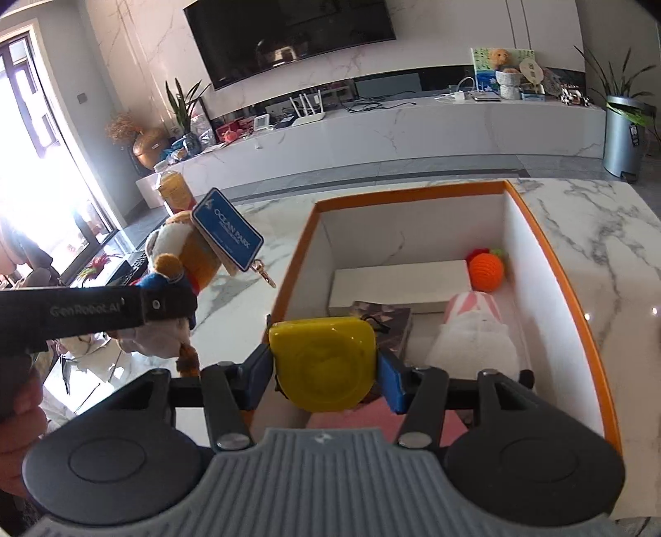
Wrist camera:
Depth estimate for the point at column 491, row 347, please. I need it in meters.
0.200 m.
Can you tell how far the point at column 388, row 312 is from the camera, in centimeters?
26.4 cm.
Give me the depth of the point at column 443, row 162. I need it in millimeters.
1467 mm.
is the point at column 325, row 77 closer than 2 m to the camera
Yes.
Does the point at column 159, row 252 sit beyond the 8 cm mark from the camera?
Yes.
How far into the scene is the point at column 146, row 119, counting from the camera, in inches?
79.0 in.
